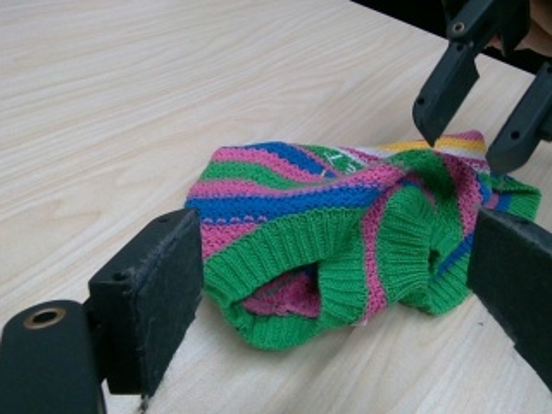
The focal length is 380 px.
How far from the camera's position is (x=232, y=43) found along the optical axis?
36.9cm

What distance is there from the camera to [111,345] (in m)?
0.07

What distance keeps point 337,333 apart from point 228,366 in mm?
51

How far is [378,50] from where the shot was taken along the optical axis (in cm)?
40.0

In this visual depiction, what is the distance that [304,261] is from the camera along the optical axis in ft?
0.54

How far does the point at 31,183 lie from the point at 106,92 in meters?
0.10

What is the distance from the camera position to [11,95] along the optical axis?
0.27 metres

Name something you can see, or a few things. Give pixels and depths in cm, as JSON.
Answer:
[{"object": "striped knit hat", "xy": [352, 233], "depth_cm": 17.0}]

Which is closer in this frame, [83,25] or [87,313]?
[87,313]

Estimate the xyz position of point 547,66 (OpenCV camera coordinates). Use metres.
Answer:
(0.099, -0.051, 0.128)

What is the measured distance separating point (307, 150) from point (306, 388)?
12.6 centimetres

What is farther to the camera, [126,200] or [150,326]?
[126,200]

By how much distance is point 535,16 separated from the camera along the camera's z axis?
17.8cm

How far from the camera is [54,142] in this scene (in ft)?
0.80

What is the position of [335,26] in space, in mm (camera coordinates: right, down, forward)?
(70, -212, 434)

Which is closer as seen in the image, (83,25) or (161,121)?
(161,121)

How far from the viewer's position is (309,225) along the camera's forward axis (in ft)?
0.53

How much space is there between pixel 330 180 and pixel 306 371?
8.9 centimetres
